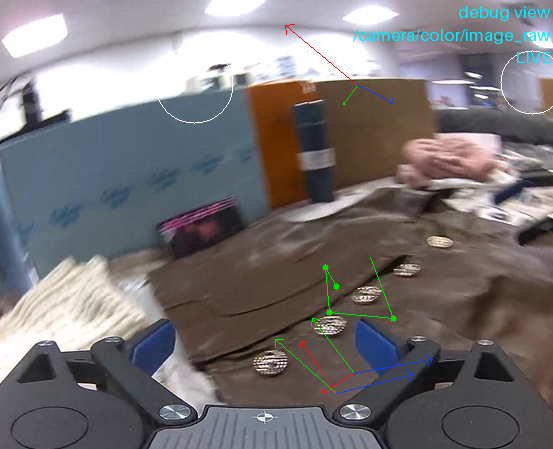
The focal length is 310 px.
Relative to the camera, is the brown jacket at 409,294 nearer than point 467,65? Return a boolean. True
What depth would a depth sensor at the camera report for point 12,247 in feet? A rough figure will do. 1
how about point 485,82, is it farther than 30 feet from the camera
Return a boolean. False
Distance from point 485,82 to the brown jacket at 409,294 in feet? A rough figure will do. 23
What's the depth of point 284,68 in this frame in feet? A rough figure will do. 14
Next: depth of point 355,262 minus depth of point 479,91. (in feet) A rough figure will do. -15
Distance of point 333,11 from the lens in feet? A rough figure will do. 12
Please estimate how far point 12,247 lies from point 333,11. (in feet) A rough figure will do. 16
